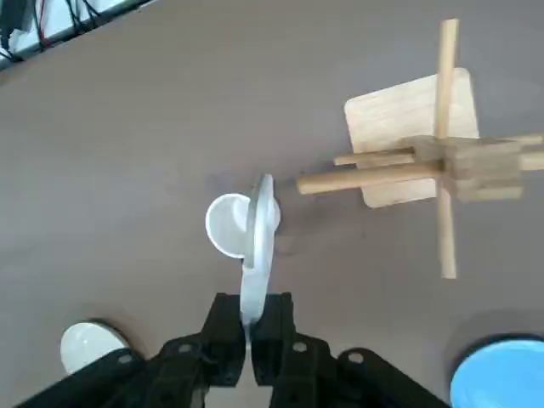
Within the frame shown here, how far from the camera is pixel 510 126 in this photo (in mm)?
419

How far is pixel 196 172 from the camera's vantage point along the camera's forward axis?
568 millimetres

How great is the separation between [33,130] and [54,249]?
253 millimetres

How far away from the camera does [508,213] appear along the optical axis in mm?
440

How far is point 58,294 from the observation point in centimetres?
73.7

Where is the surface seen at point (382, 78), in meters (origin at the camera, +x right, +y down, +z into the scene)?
(0.149, -0.178, 0.451)

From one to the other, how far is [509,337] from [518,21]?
0.424 metres

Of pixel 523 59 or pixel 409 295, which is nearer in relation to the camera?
pixel 523 59

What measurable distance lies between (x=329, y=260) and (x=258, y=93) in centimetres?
28.5

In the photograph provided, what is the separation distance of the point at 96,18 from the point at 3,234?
529 mm

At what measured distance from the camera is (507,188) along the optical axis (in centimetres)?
14.1

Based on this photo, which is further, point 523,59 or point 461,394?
point 461,394

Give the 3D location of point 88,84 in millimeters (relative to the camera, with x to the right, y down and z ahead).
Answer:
(-340, -226, 597)

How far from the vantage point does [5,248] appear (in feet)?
2.478

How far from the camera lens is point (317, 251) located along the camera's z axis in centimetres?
53.3

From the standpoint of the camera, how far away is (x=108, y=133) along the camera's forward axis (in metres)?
0.607

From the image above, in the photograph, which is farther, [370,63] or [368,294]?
[368,294]
